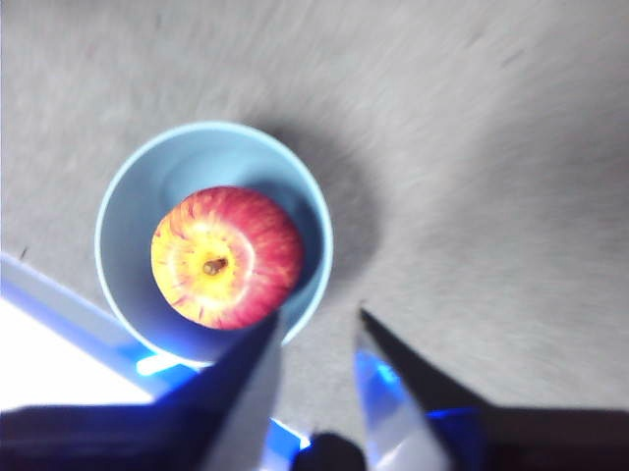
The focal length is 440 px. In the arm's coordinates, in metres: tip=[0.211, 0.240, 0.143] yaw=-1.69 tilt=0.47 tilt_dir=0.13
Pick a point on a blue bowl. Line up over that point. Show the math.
Blue bowl: pixel (189, 159)
Where the gripper would land: (347, 295)
Gap right in the picture ≈ -0.089 m
Gap up in the picture ≈ 0.076 m
Picture right, in the arm's axes = (cos(yaw), sin(yaw)) = (cos(-1.69), sin(-1.69)) = (-0.119, -0.993)
Picture up, in the arm's axes = (-sin(yaw), cos(yaw)) = (0.993, -0.119)
Move = gap right * picture right + gap up * picture up = -0.089 * (-0.119, -0.993) + 0.076 * (0.993, -0.119) = (0.086, 0.079) m
Goal = tip + move = (0.211, 0.240) + (0.086, 0.079) = (0.297, 0.319) m
Length of the move = sqrt(0.086^2 + 0.079^2) = 0.117 m
Lined up to begin with (within 0.02 m)? 0.117 >= 0.02, so no
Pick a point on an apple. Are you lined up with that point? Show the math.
Apple: pixel (228, 247)
Where the gripper would land: (347, 295)
Gap right in the picture ≈ -0.054 m
Gap up in the picture ≈ 0.025 m
Picture right, in the arm's axes = (cos(yaw), sin(yaw)) = (cos(-1.69), sin(-1.69)) = (-0.119, -0.993)
Picture up, in the arm's axes = (-sin(yaw), cos(yaw)) = (0.993, -0.119)
Move = gap right * picture right + gap up * picture up = -0.054 * (-0.119, -0.993) + 0.025 * (0.993, -0.119) = (0.031, 0.051) m
Goal = tip + move = (0.211, 0.240) + (0.031, 0.051) = (0.242, 0.291) m
Length of the move = sqrt(0.031^2 + 0.051^2) = 0.060 m
Lined up (within 0.02 m)? 0.060 >= 0.02, so no
